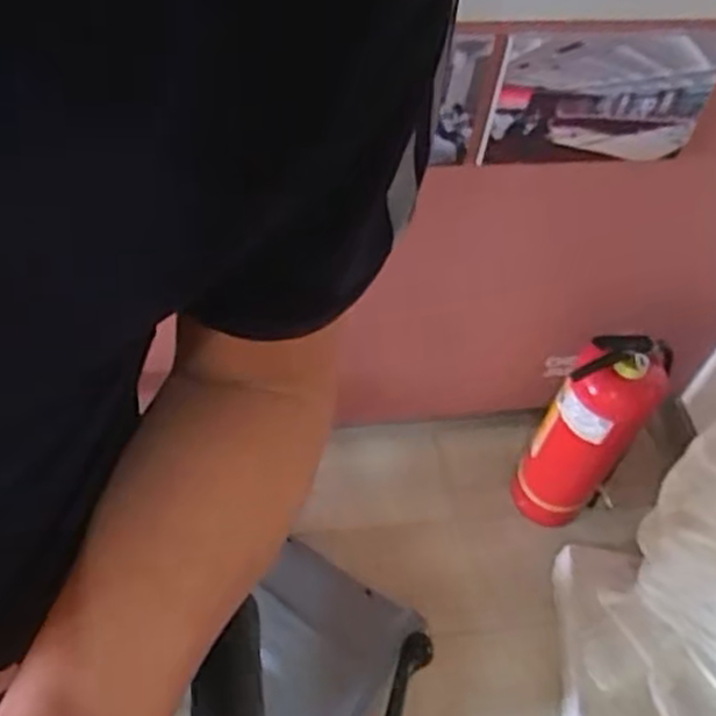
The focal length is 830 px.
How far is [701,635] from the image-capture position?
1.14 meters

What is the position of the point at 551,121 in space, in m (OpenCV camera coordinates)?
(0.221, -0.270, 0.987)

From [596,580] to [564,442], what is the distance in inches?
8.58

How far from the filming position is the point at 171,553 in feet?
1.12

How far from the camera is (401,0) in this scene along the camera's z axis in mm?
247

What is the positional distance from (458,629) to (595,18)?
88.5 cm

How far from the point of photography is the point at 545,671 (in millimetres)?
1273

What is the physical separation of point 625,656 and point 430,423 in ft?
1.74

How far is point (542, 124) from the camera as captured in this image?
0.99m

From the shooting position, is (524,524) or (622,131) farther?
(524,524)

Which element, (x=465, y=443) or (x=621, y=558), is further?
(x=465, y=443)

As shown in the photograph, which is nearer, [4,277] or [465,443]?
[4,277]

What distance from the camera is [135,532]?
347 mm

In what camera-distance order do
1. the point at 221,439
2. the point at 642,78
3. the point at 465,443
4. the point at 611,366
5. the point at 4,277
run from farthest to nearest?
the point at 465,443 > the point at 611,366 > the point at 642,78 > the point at 221,439 > the point at 4,277

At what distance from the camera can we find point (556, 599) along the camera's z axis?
1.33 m

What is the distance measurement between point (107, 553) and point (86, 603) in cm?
2.3

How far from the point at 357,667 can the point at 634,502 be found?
1.978 feet

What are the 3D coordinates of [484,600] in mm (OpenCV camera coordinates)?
(204, 392, 1337)

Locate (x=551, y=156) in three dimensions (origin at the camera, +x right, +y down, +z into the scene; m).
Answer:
(0.239, -0.249, 1.065)

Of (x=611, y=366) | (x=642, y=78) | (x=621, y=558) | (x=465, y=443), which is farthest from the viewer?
(x=465, y=443)

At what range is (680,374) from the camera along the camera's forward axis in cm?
132.3

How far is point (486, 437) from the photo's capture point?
153.8cm

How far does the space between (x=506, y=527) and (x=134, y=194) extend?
126.0cm
